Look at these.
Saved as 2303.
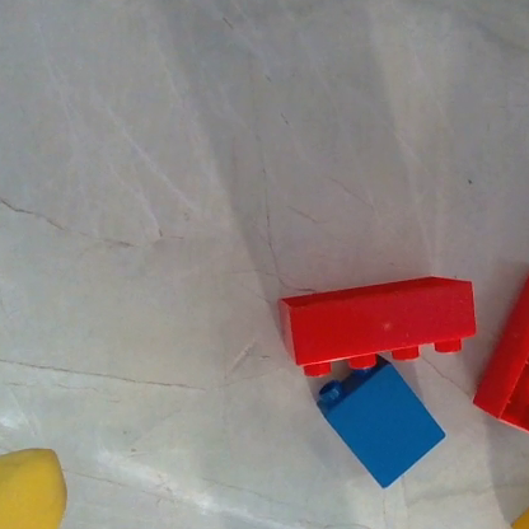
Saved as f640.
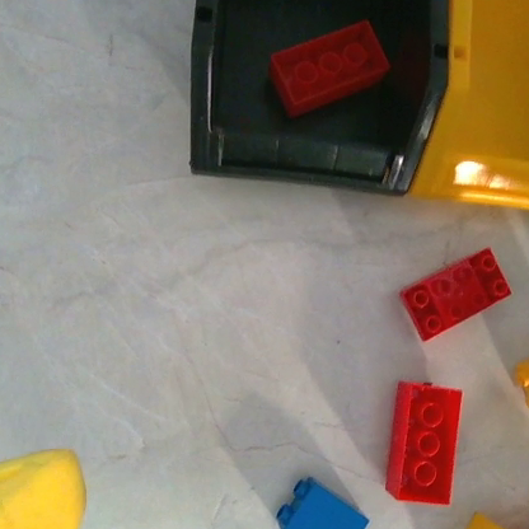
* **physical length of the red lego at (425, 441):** 6.5 cm
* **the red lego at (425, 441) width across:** 3.6 cm
